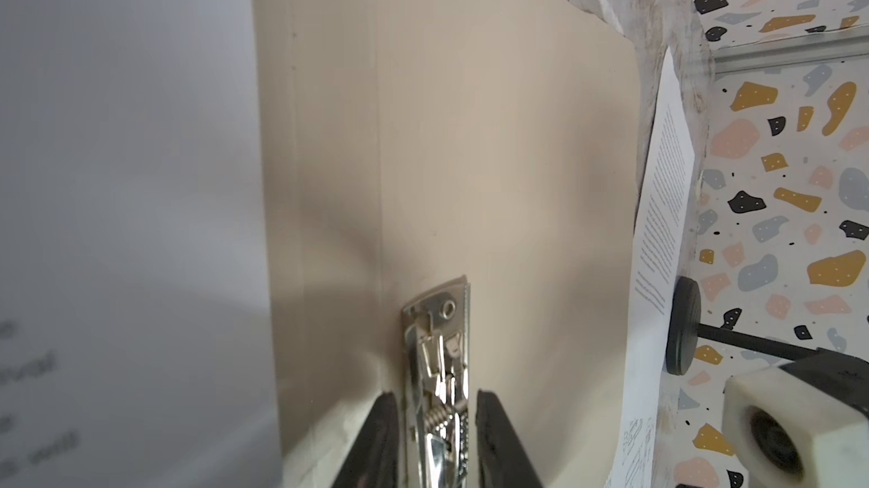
The lateral and vertical move bringing the gripper in line with the paper near (x=96, y=390) is 2.2 inches to the left and 1.4 inches up.
To face the beige folder head-on, the hand should translate 0.2 inches to the right and 2.5 inches up.
The distance from the fingertips to the metal clip is 1.2 inches.
The approach depth from the fingertips to the beige folder is about 2.3 inches.
The distance between the camera and the paper near (x=96, y=390) comes out to 2.4 inches.
